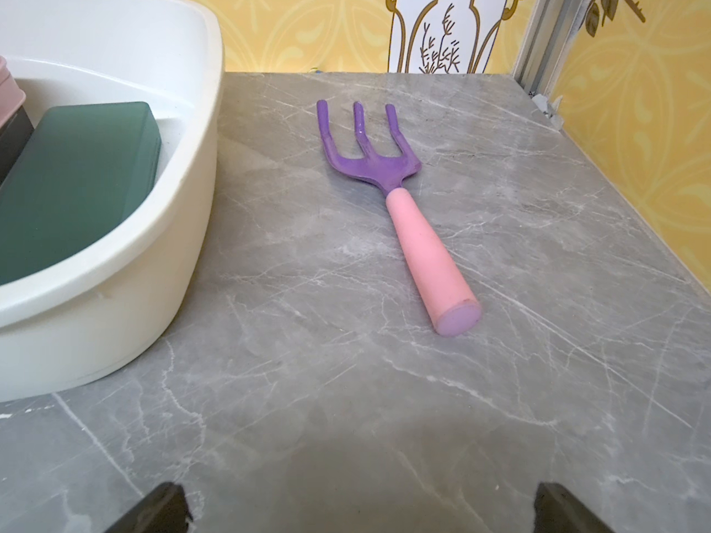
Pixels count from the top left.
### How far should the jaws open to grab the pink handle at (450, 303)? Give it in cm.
2.3 cm

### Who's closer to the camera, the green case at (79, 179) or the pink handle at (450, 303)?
The pink handle

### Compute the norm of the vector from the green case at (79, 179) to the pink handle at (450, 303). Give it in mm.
223 mm

